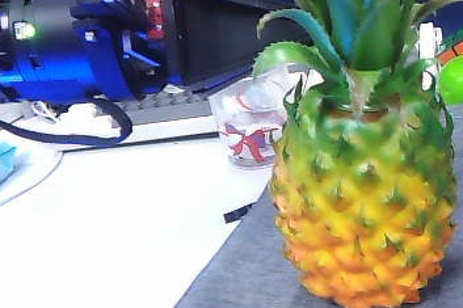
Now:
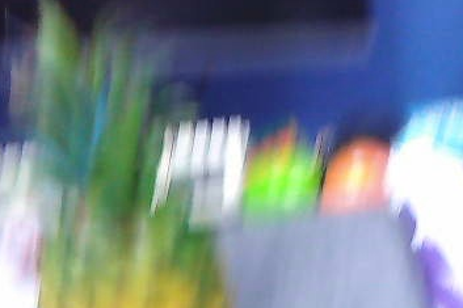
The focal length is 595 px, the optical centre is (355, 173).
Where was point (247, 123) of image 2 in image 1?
[438, 29]
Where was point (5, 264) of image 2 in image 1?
[221, 157]
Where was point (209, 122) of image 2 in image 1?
hidden
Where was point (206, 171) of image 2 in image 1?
hidden
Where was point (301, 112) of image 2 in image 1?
out of view
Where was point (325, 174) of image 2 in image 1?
out of view
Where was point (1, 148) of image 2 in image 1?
hidden
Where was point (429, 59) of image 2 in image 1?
out of view
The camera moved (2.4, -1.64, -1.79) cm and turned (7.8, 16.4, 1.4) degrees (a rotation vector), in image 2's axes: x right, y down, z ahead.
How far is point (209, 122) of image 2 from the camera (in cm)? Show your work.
Same point in image 1: hidden, so can't triangulate
Depth by eye ≈ 77.1 cm
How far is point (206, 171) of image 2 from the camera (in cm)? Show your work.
Same point in image 1: hidden, so can't triangulate
Depth by eye ≈ 63.6 cm
